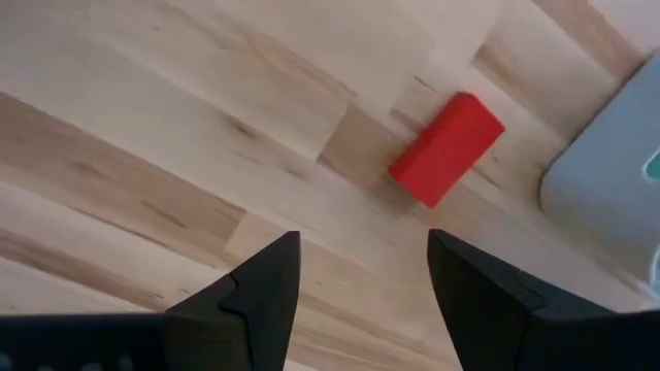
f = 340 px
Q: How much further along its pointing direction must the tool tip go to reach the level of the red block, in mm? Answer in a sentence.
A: Depth-wise, along the approach, the red block lies in front of the fingers by 81 mm.
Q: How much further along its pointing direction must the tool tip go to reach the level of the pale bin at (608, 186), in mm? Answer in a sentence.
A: Depth-wise, along the approach, the pale bin lies in front of the fingers by 62 mm.
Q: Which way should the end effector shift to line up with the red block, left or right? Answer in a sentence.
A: In the photo, the red block is found to the right of the gripper.
